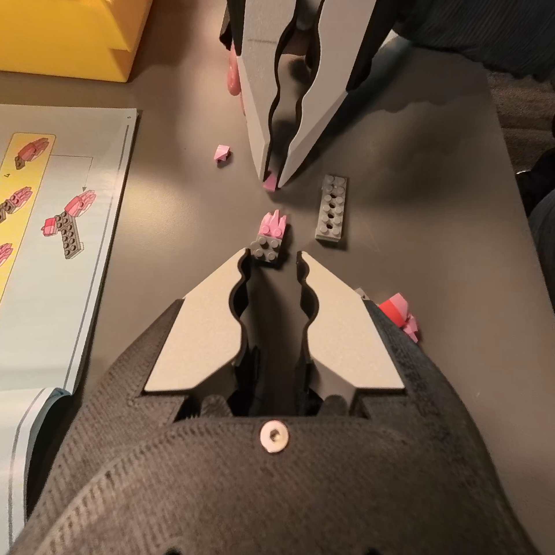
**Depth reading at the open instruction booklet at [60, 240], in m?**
0.148 meters.

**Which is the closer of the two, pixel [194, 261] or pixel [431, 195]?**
It's pixel [194, 261].

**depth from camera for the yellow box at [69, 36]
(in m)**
It's 0.155 meters away.

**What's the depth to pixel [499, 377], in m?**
Its depth is about 0.140 meters.

